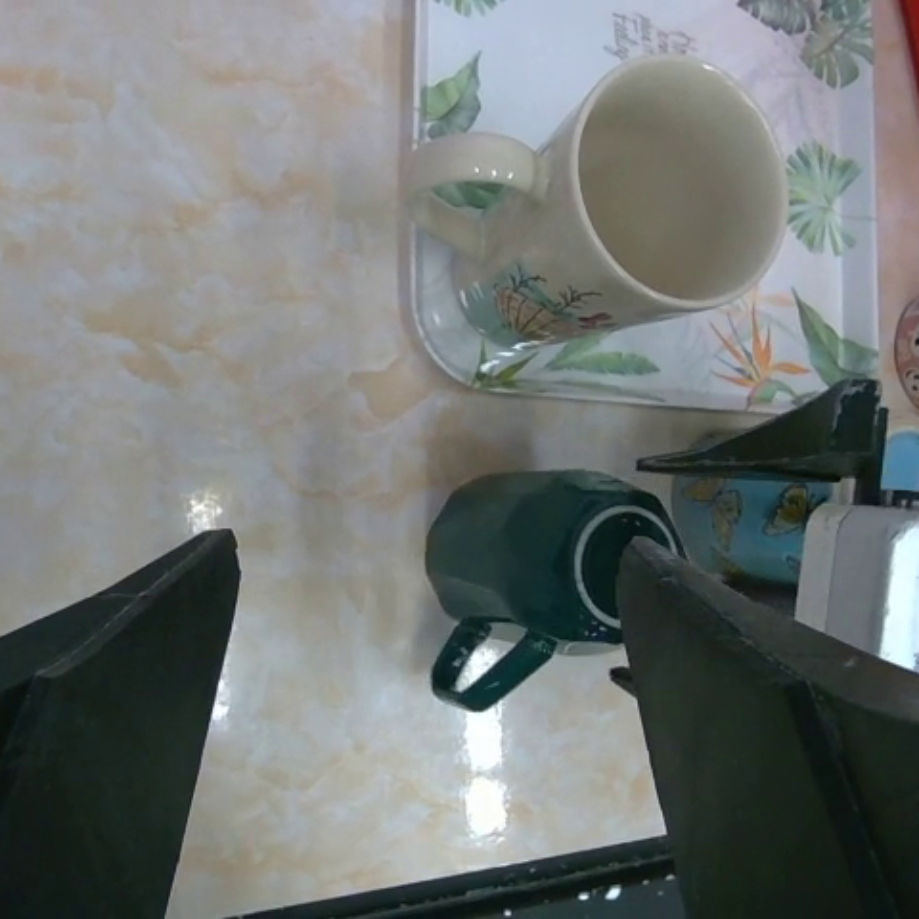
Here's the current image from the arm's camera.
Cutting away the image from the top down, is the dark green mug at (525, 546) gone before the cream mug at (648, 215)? no
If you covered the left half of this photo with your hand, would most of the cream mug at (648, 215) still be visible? yes
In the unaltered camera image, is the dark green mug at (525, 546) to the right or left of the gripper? right
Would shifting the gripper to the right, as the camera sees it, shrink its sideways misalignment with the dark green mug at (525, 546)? yes
